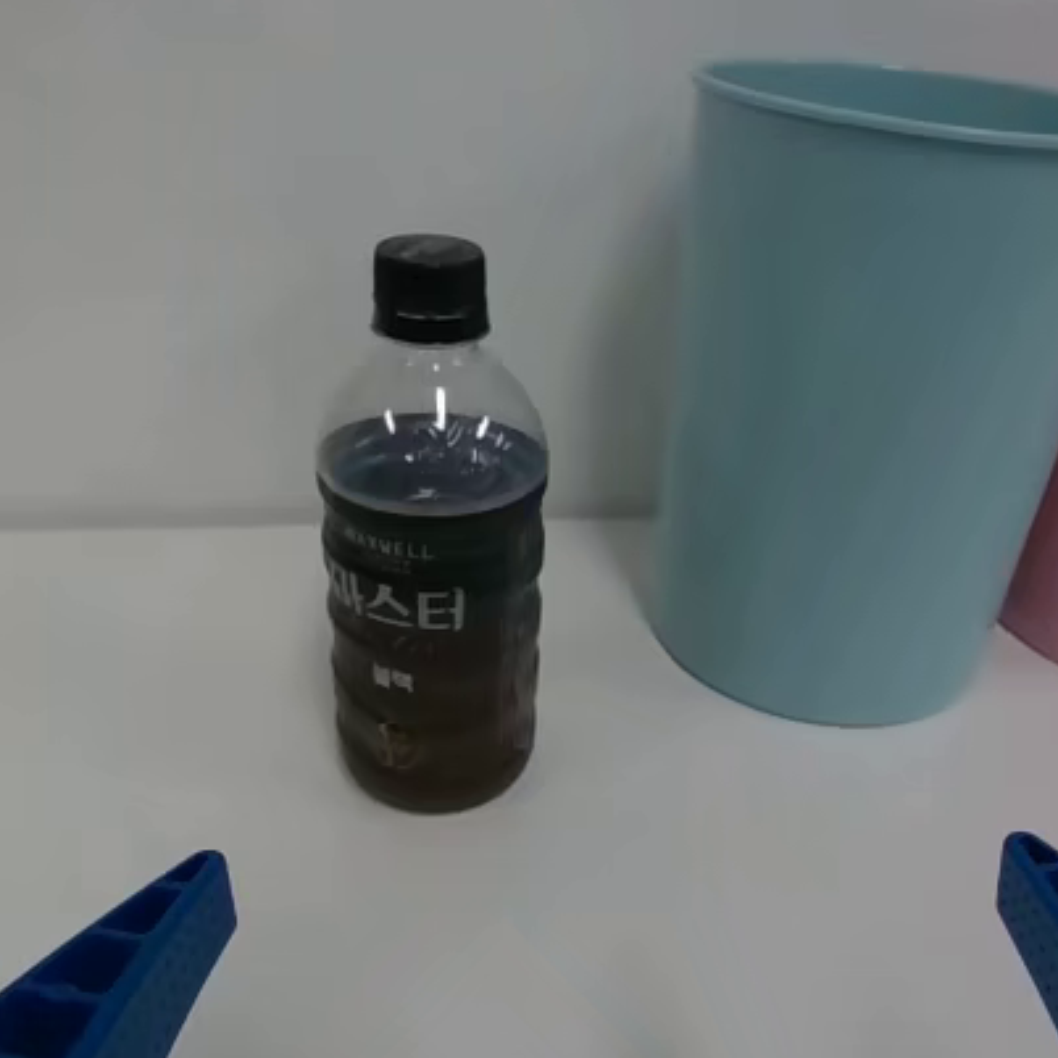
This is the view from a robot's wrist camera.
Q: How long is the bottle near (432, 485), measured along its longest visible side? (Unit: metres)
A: About 0.181 m
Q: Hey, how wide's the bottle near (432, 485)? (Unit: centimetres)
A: About 6.2 cm
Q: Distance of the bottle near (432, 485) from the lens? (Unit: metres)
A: About 0.283 m
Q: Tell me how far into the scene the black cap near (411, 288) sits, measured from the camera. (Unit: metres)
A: About 0.269 m
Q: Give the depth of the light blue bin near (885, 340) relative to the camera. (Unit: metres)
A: About 0.330 m
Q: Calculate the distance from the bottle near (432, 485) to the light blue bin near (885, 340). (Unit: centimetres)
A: About 15.2 cm
